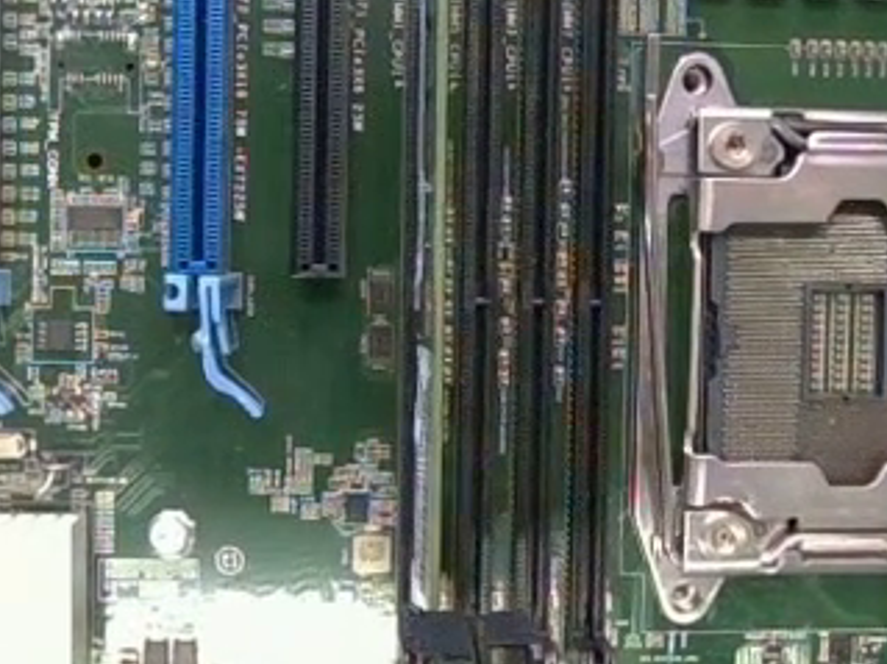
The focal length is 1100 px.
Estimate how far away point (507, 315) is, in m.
0.197
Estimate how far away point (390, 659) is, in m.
0.200
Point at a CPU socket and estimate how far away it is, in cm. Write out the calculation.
Location: (877, 423)
Edges: (855, 112), (855, 573)
Size in the image = 573 - 112 = 461 px
Real size ≈ 8.4 cm
Depth = focal length × real size / size in the image = 1100 × 8.4 / 461 = 20.0 cm
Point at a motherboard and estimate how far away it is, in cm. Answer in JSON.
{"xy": [234, 151], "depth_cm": 19.5}
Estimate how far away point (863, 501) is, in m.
0.198
